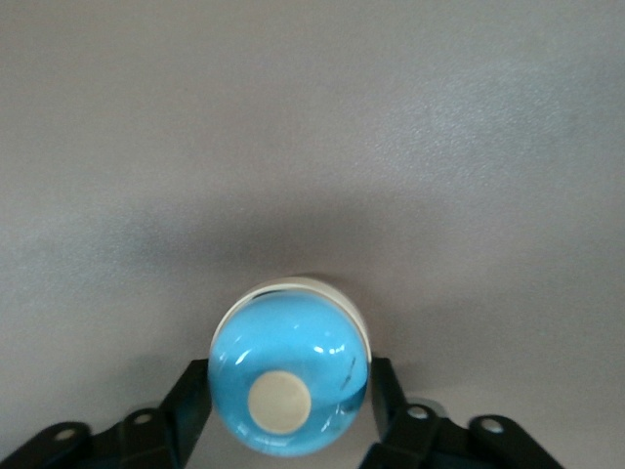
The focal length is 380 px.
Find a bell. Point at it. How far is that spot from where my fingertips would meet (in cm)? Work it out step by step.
Where the fingertips would meet: at (289, 373), depth ~ 16.4 cm
Bell: at (291, 376), depth ~ 11.6 cm
Ahead = object depth - fingertip depth = 11.6 - 16.4 = -4.8 cm
Right of the fingertips ~ 0.4 cm
Down from the fingertips ~ -1.7 cm
Total distance = sqrt(ahead**2 + right**2 + down**2) = sqrt((-4.8)**2 + 0.4**2 + (-1.7)**2) = 5.1 cm
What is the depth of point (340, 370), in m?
0.120
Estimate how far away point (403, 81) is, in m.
0.145
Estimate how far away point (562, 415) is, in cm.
15.5
